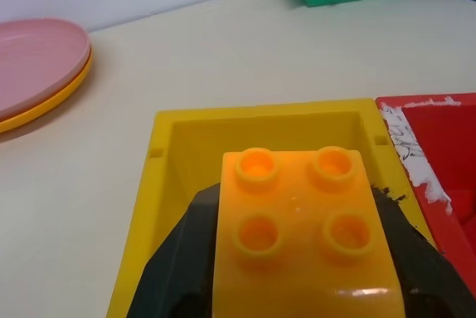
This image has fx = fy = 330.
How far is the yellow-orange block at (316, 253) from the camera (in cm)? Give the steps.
True size: about 3.3 cm
Opposite edges: (216, 253), (389, 253)
Size in pixels = 389 - 216 = 173 px
Depth = focal length * true size / size in pixels = 330 * 3.3 / 173 = 6.3 cm
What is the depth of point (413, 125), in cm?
17.6
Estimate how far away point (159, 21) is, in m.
0.450
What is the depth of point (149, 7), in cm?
46.6
